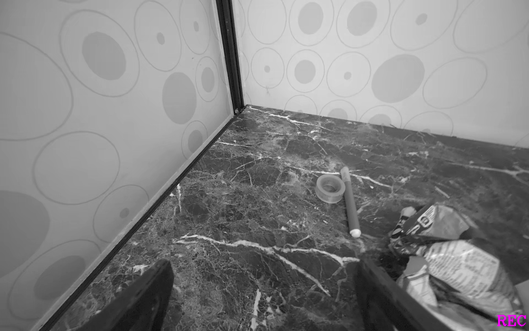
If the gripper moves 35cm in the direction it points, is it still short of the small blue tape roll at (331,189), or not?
no
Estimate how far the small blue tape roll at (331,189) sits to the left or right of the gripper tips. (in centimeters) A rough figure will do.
right: 13cm
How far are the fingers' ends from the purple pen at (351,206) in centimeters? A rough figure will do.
26cm
